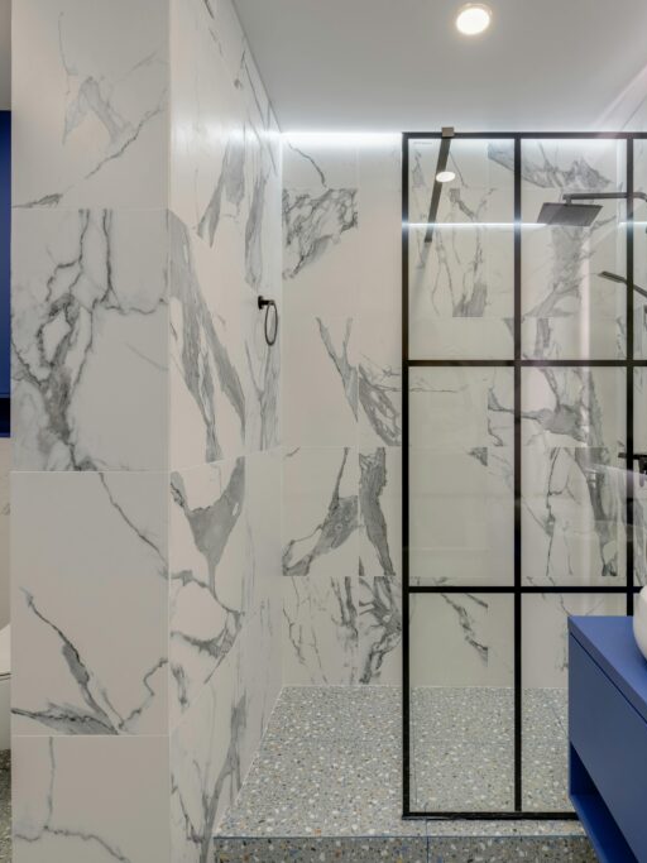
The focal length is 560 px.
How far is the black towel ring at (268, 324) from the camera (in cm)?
229.5
